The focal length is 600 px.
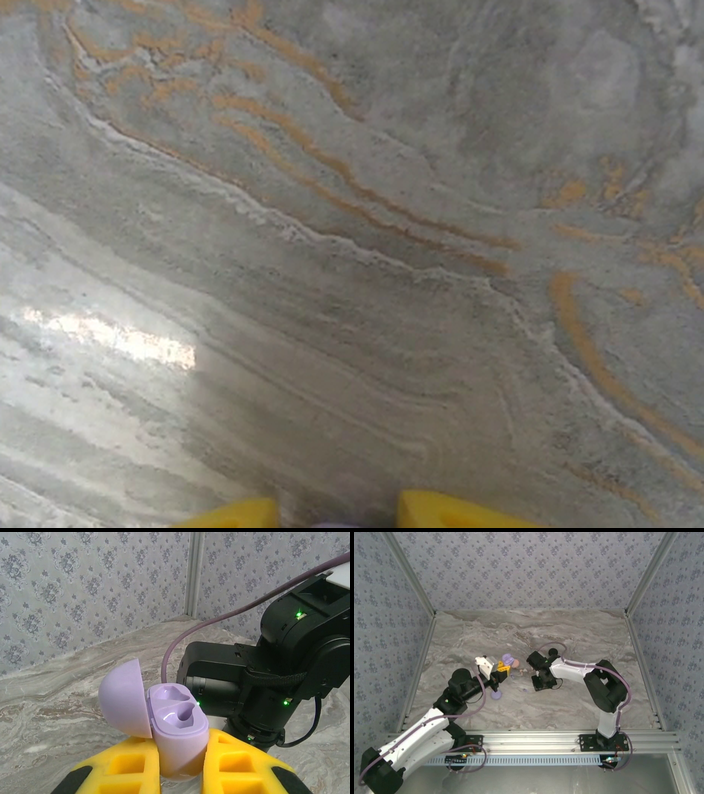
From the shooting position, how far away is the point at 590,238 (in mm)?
77

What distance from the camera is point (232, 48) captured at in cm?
7.4

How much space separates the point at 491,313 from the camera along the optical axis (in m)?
0.081

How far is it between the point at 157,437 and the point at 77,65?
5.5cm

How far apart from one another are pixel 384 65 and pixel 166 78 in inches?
1.08

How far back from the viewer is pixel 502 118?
2.92 inches

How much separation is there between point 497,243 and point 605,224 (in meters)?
0.014

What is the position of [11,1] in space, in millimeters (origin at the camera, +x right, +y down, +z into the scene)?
(-43, -33, 74)

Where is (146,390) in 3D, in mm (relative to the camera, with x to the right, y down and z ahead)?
(-31, 19, 88)

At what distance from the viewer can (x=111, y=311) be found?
0.085 m

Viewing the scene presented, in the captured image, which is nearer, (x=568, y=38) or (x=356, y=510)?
(x=568, y=38)

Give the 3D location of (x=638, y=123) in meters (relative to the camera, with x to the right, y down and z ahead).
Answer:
(0.035, -0.017, 0.073)

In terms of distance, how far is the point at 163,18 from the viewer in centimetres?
7.4

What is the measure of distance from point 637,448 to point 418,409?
0.105ft

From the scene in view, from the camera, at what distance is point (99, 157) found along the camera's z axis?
7.9 cm

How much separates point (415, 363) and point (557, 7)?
48mm

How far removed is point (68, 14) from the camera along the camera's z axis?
7.4cm

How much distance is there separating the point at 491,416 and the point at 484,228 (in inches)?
1.09

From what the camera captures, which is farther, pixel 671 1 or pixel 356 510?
pixel 356 510

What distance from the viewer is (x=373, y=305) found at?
8.2 cm
